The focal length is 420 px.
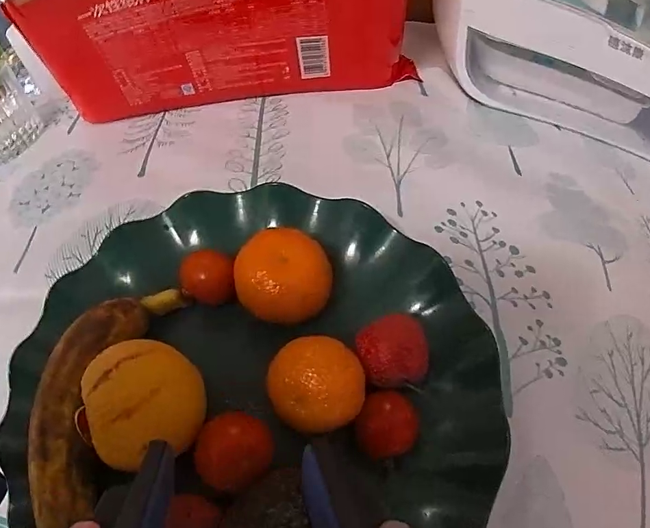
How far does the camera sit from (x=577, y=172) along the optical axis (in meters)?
0.275

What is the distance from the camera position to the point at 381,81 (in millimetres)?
319

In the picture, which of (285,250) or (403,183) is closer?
(285,250)

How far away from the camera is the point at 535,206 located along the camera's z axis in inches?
9.96

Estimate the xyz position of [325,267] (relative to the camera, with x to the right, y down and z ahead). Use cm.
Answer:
(0.0, 0.2, 18.9)

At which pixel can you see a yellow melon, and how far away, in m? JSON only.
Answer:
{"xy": [144, 403], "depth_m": 0.130}

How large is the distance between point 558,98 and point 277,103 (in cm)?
23.3

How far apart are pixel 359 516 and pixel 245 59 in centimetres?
29.9

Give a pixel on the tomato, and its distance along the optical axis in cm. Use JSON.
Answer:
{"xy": [233, 450], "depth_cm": 14.0}

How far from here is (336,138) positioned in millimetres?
287

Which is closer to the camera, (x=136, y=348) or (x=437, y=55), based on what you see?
(x=136, y=348)

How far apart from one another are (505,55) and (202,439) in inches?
12.70

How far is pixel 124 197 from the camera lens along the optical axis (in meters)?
0.265

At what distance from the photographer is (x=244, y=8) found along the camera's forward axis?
0.797 ft

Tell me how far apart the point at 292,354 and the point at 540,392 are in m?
0.130

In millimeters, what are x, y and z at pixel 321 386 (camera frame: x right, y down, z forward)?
(-1, 45, 149)

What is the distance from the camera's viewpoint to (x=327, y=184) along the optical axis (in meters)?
0.262

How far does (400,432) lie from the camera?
0.505ft

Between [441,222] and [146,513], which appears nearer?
[146,513]
